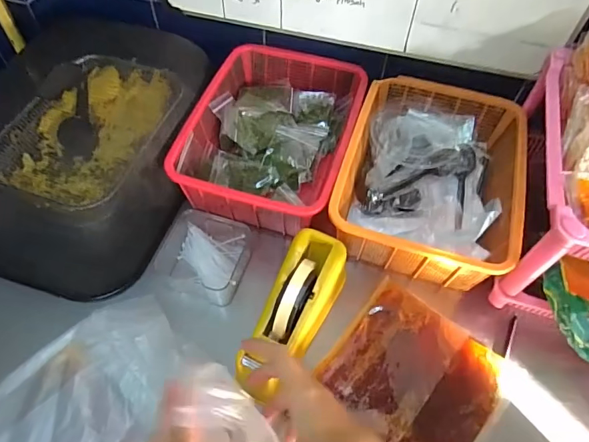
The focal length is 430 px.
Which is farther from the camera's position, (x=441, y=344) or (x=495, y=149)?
(x=495, y=149)

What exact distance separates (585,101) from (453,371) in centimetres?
34.6

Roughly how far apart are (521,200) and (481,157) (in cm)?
12.7

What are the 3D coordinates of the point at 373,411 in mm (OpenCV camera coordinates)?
(88, 213, 492)

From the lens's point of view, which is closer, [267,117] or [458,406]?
[458,406]

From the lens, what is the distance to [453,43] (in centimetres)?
62.3

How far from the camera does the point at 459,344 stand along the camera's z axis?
53.8cm

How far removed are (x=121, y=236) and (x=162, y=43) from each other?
1.026 ft

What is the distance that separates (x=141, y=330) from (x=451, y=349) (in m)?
0.37

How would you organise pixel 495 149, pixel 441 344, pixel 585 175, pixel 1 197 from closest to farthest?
pixel 585 175
pixel 441 344
pixel 1 197
pixel 495 149

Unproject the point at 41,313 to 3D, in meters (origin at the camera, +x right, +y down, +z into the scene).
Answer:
(-0.378, 0.138, 0.629)

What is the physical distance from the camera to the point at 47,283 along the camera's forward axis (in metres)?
0.62

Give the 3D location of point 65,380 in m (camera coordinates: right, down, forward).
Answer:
(-0.263, 0.183, 0.483)

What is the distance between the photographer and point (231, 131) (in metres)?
0.66

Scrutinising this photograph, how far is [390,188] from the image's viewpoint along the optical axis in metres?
0.61

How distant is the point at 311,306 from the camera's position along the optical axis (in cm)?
49.5

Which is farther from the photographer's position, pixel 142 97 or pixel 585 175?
pixel 142 97

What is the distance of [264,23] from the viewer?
2.243 ft

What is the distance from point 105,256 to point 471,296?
520mm

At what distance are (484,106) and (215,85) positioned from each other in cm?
40.8

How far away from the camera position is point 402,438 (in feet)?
1.55

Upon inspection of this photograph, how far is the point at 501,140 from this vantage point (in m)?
0.67

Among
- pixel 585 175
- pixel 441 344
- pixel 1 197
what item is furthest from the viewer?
pixel 1 197
